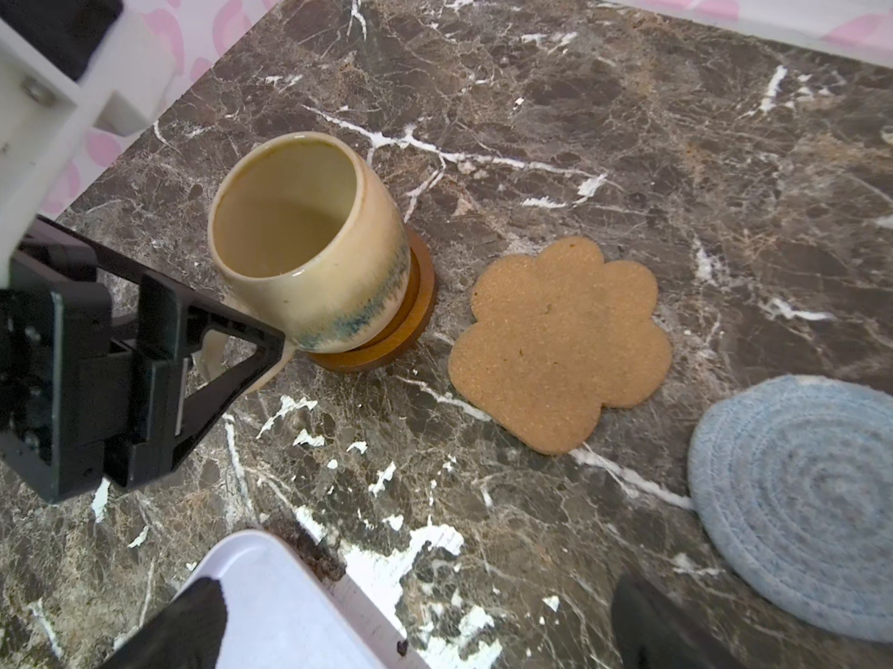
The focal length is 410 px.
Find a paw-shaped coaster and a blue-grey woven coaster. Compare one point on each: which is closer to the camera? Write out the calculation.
Paw-shaped coaster: at (562, 347), depth ≈ 23.5 cm
Blue-grey woven coaster: at (846, 505), depth ≈ 17.9 cm
Compare the depths: 17.9 < 23.5
Closer to the camera: blue-grey woven coaster
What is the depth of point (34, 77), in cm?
11.0
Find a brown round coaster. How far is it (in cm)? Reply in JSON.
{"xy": [400, 332], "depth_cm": 25.8}
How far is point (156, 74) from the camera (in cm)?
13.3
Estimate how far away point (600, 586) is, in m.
0.196
